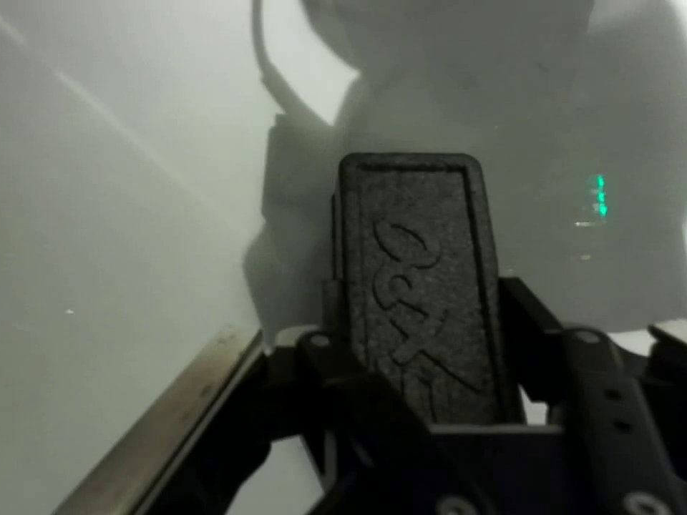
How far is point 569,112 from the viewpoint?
0.23 metres

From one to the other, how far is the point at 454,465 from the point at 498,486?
0.01 metres

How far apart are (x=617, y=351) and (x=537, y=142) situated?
0.12 meters

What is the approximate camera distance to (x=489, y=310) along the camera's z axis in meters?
0.15

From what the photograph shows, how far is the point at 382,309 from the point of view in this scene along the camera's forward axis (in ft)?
0.49

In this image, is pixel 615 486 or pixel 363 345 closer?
pixel 615 486

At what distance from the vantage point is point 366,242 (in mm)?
159

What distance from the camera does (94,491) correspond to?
78 millimetres

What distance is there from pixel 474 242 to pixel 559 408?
0.06m

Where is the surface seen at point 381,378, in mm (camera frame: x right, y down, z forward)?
(7, 23, 101)

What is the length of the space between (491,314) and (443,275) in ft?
0.06

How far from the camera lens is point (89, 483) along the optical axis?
80 millimetres

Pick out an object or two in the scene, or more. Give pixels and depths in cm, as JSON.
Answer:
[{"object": "eraser", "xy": [418, 215], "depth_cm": 16.5}]

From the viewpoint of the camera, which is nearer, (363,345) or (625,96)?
(363,345)

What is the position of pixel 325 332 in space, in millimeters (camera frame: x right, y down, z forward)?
(-4, 18, 125)

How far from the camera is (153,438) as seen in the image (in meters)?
0.09

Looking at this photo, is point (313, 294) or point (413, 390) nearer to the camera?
point (413, 390)

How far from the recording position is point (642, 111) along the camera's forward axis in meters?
0.23
